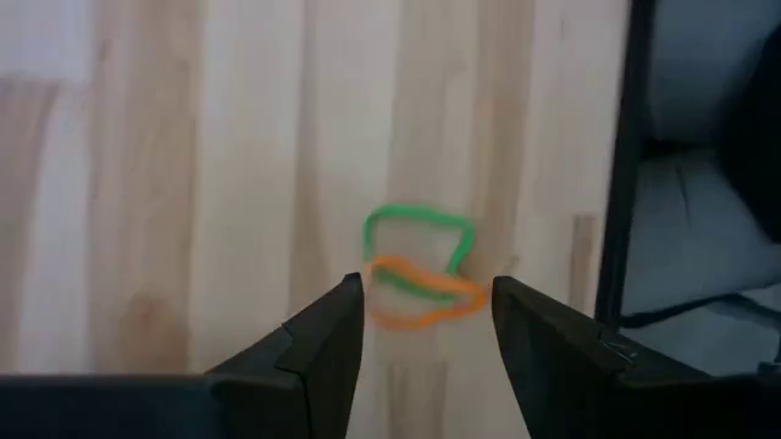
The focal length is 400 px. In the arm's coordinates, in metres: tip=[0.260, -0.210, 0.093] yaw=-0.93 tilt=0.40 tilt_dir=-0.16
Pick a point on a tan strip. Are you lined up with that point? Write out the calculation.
Tan strip: at (28, 96)
Going straight down, the gripper lands at: (358, 247)
Offset right in the image ≈ -0.137 m
Offset up in the image ≈ 0.069 m
Image right, in the arm's axes = (cos(yaw), sin(yaw)) = (cos(-0.93), sin(-0.93)) = (0.598, -0.802)
Image up, in the arm's axes = (-sin(yaw), cos(yaw)) = (0.802, 0.598)
Move = offset right * image right + offset up * image up = -0.137 * (0.598, -0.802) + 0.069 * (0.802, 0.598) = (-0.027, 0.151) m
Goal = tip + move = (0.260, -0.210) + (-0.027, 0.151) = (0.233, -0.059) m
Length of the move = sqrt((-0.027)^2 + 0.151^2) = 0.153 m
Lined up (within 0.02 m)? 0.153 >= 0.02, so no
